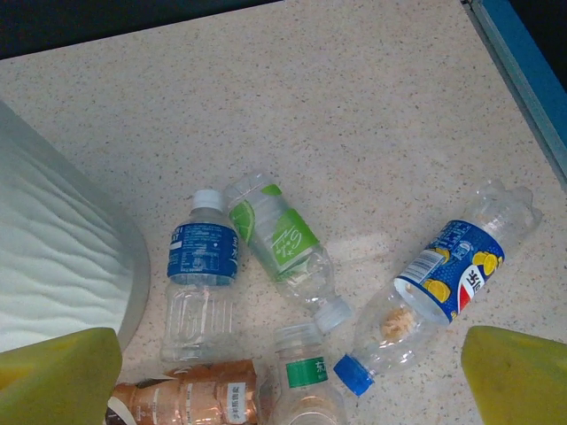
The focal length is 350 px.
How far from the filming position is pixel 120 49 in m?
0.487

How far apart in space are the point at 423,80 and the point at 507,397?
0.423 metres

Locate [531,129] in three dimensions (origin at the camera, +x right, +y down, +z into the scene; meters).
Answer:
(0.278, -0.098, 0.388)

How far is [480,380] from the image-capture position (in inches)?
3.40

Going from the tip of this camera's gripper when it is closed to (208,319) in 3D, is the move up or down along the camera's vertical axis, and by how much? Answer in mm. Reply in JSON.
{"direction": "down", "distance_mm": 51}

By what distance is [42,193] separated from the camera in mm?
206

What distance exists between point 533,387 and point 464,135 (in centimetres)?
38.1

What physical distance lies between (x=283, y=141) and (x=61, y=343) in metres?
0.353

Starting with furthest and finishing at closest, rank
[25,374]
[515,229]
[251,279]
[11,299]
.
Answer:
[251,279]
[515,229]
[11,299]
[25,374]

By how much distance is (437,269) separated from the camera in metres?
0.286

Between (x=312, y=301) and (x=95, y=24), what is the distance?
48.8cm

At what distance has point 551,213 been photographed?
0.352 m

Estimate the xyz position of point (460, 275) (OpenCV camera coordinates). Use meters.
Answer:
(0.143, 0.049, 0.281)

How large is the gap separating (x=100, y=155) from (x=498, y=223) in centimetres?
43.8

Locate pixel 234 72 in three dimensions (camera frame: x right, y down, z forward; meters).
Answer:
(-0.066, -0.189, 0.454)

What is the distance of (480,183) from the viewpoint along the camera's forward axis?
1.214 feet

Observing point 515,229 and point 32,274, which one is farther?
point 515,229

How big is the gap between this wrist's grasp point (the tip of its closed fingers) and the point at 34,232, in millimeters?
176

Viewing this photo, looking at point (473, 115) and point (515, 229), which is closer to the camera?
point (515, 229)

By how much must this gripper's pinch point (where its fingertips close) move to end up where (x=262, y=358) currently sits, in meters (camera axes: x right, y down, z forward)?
(-0.022, 0.099, 0.233)

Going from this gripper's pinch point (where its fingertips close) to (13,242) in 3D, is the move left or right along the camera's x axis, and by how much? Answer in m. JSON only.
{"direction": "left", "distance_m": 0.141}

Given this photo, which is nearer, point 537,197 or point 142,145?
point 537,197

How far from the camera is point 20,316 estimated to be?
0.188 m

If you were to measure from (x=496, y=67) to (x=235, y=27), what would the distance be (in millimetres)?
348

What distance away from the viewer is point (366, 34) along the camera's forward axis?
1.506 ft

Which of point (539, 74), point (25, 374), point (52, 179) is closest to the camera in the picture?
point (25, 374)

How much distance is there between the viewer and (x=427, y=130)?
39.8cm
